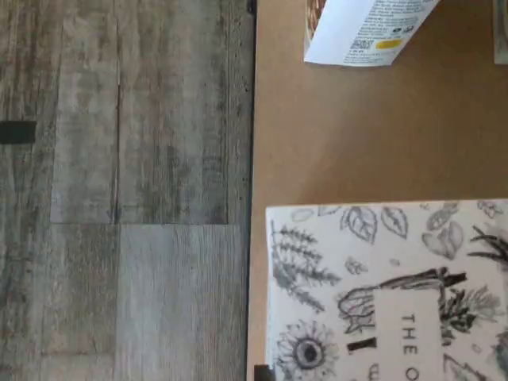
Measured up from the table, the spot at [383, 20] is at 6 cm.
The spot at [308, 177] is 0 cm above the table.
